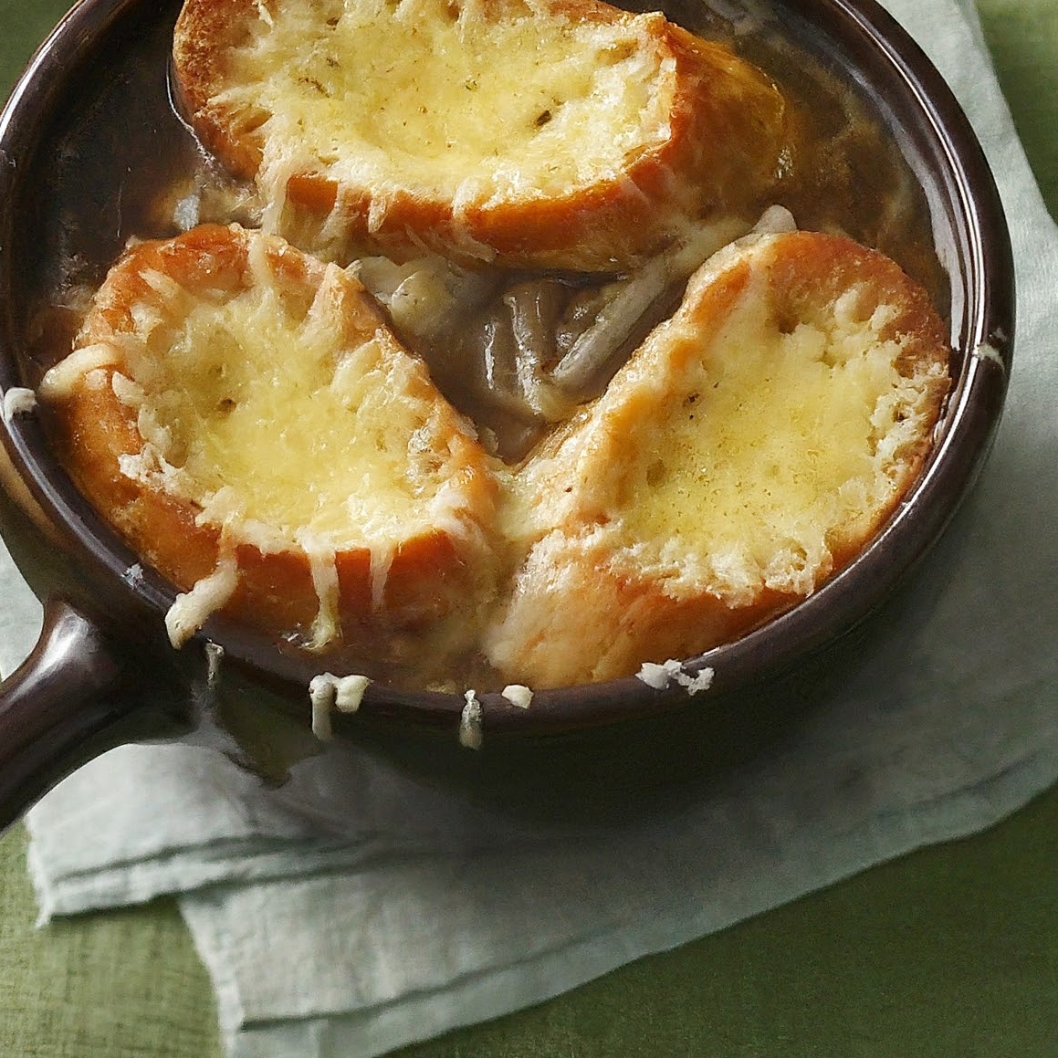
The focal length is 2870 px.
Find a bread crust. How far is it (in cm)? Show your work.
Location: (508, 220)
Edges: (172, 60), (782, 178)
Size in pixels = √((782 − 172)² + (178 − 60)²) = 621 px
Physical size ≈ 8.2 cm
Distance from the camera = focal length × physical size / size in pixels = 2870 × 8.2 / 621 = 37.9 cm
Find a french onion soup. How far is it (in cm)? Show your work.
Location: (493, 322)
Edges: (58, 280), (942, 364)
Size in pixels = √((942 − 58)² + (364 − 280)²) = 888 px
Physical size ≈ 11.4 cm
Distance from the camera = focal length × physical size / size in pixels = 2870 × 11.4 / 888 = 36.8 cm
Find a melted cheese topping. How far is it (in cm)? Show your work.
Location: (440, 82)
Edges: (234, 61), (663, 111)
Size in pixels = √((663 − 234)² + (111 − 61)²) = 432 px
Physical size ≈ 5.8 cm
Distance from the camera = focal length × physical size / size in pixels = 2870 × 5.8 / 432 = 38.5 cm
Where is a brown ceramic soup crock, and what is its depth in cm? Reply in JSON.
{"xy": [251, 678], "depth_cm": 34.5}
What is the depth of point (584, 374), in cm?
37.3
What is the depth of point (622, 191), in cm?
37.2
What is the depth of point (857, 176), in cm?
38.6
